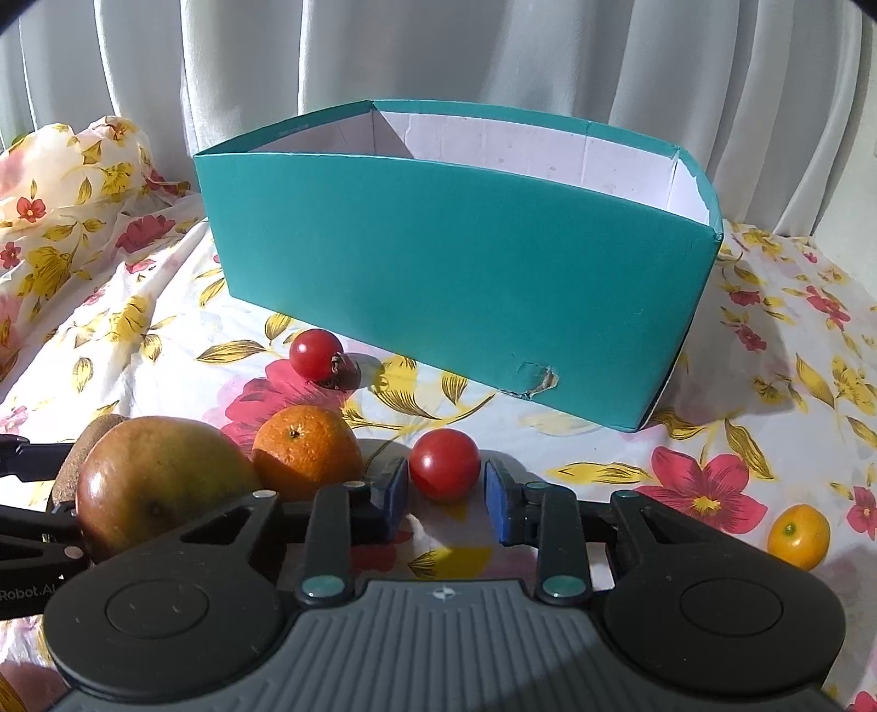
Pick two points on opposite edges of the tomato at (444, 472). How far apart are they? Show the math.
True size ≈ 2.9 cm
Opposite edges: (444, 428), (444, 503)
Size in the image = 503 - 428 = 75 px
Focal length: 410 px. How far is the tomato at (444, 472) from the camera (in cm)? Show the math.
Depth = focal length · true size / size in the image = 410 · 2.9 / 75 = 15.9 cm
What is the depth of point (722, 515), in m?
0.15
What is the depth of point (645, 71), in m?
0.32
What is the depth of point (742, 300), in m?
0.28
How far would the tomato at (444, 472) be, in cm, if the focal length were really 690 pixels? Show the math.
Depth = focal length · true size / size in the image = 690 · 2.9 / 75 = 26.7 cm
